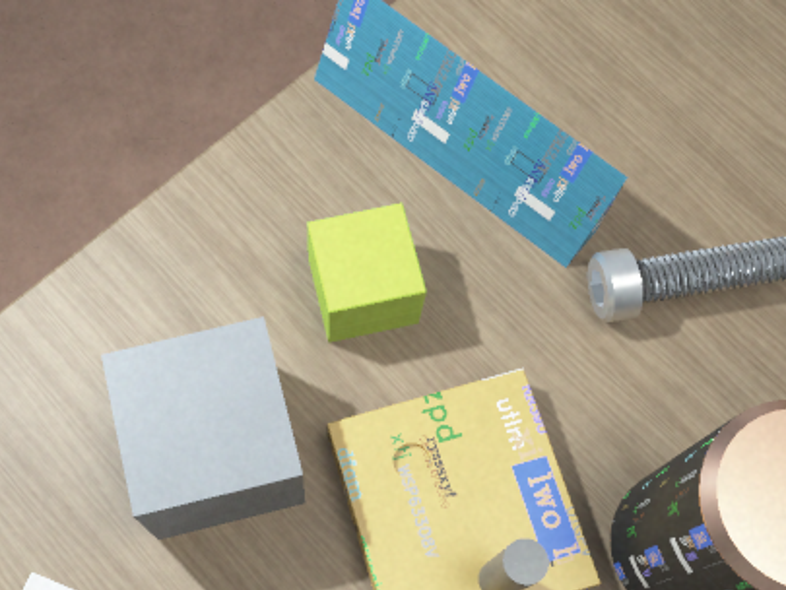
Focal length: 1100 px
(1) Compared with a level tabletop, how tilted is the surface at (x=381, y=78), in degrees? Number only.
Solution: 68
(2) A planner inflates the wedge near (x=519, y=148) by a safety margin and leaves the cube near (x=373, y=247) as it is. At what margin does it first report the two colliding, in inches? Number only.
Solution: 1.5
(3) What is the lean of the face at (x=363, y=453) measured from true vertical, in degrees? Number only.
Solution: 90
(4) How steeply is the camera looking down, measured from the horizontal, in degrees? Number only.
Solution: 69
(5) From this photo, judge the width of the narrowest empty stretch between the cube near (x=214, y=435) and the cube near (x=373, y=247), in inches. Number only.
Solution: 1.1
